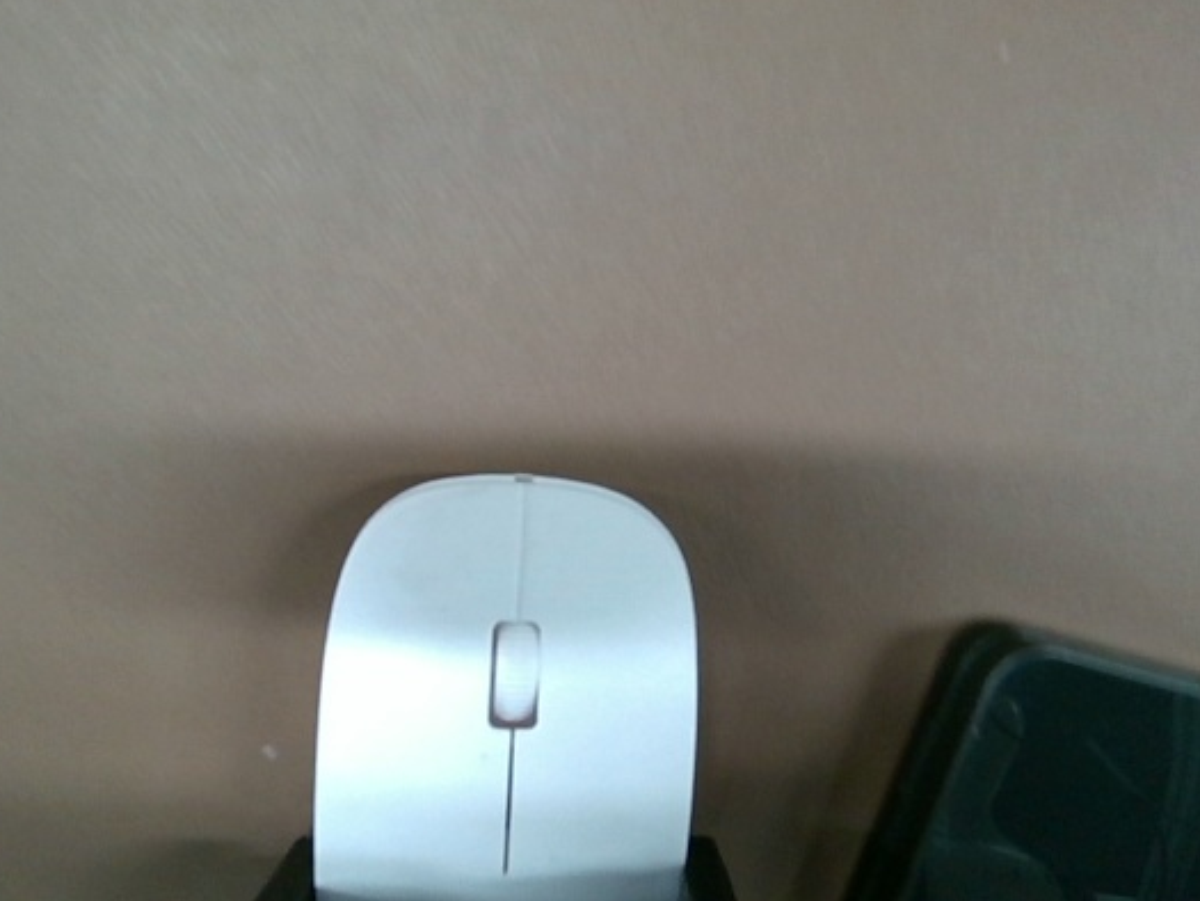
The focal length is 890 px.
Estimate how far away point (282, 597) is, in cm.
14.8
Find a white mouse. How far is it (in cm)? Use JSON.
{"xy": [508, 714], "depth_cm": 13.3}
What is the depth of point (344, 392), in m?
0.141
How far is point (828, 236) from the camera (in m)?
0.141
